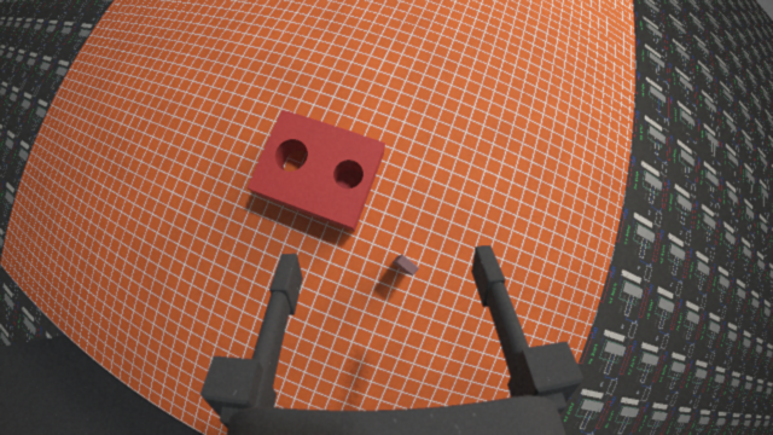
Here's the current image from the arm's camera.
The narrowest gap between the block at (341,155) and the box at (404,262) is 48mm.
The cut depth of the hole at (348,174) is 34mm.
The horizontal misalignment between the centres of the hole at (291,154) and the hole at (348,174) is 58mm.
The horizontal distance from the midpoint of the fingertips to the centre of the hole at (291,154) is 130mm.
